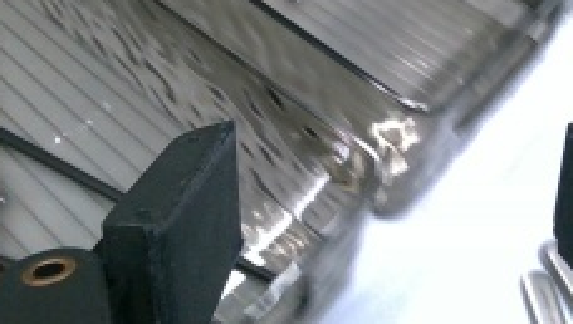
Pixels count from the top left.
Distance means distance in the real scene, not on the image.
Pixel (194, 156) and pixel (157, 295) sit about 2.3 centimetres from each other.
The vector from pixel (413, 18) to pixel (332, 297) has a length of 16.9 centimetres.
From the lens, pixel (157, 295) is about 7.3 centimetres away.
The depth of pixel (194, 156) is 8.8 centimetres.
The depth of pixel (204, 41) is 19.1 centimetres.
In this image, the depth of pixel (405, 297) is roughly 21.7 centimetres.
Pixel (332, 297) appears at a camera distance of 21.7 centimetres.
